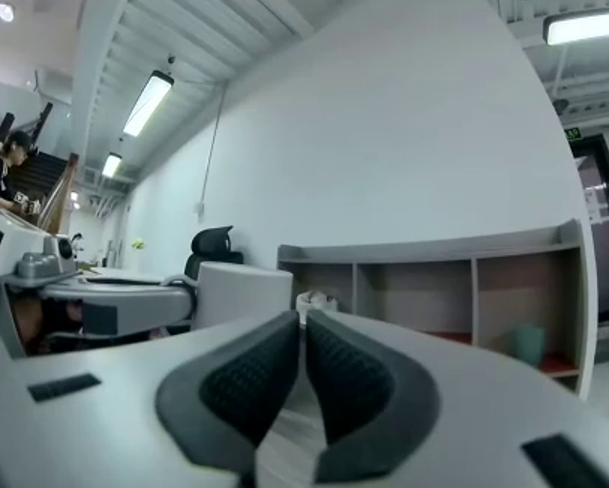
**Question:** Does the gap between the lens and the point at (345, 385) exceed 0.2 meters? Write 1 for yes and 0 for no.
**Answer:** 0

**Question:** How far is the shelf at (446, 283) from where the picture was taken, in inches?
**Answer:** Maybe 23.9 inches.

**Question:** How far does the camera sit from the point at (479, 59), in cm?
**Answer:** Looks like 52.5 centimeters.

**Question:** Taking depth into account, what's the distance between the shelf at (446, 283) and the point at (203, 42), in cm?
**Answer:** Around 222.3 centimeters.

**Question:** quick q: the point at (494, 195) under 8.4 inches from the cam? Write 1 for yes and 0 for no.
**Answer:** 0

